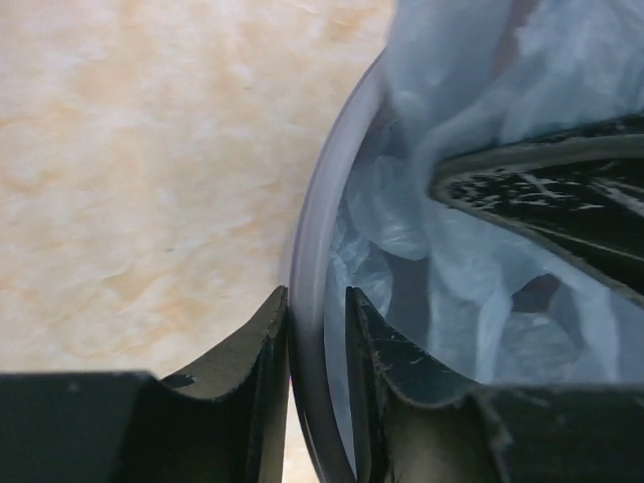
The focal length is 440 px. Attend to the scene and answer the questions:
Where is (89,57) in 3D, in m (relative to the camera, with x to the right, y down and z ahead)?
(-0.201, -0.158, 0.370)

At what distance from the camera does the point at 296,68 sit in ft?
1.345

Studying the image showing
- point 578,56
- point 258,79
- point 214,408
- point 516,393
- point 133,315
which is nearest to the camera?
point 516,393

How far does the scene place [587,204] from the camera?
0.304 ft

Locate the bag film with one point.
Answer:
(449, 252)

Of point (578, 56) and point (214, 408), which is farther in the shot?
point (578, 56)

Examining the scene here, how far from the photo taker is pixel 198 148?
0.382 meters

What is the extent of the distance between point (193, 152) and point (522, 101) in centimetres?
33.2

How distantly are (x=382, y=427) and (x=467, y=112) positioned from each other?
0.070 metres

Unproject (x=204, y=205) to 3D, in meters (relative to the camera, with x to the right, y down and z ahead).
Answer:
(-0.102, -0.031, 0.379)

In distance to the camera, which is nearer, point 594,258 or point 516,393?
point 516,393

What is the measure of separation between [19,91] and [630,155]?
42.7cm

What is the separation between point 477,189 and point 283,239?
295 mm

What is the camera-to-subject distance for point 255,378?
0.260 feet

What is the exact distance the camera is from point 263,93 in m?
0.401

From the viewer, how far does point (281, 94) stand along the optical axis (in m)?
0.404

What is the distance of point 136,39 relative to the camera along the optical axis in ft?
1.248

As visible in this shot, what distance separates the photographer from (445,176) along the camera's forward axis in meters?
0.107
